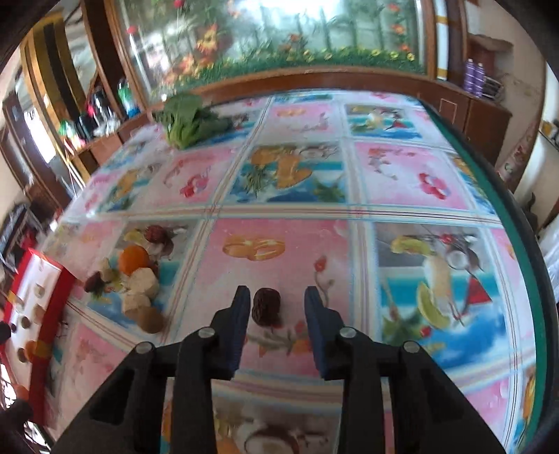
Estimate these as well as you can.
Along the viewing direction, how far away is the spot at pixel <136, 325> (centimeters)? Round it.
about 15 cm
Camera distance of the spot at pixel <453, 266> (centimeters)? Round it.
about 13 cm
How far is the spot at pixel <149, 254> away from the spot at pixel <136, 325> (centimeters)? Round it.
about 8 cm
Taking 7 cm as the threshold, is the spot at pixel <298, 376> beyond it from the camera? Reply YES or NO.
YES
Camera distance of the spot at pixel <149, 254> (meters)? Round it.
about 0.19 m
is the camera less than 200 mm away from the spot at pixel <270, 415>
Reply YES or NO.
YES
